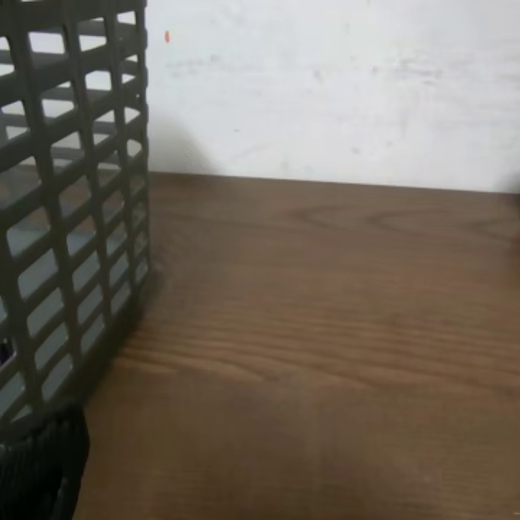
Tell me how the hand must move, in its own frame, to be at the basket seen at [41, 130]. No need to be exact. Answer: You'd move 11 centimeters left, 4 centimeters up and 13 centimeters forward.
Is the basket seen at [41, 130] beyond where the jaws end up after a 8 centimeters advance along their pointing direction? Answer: yep
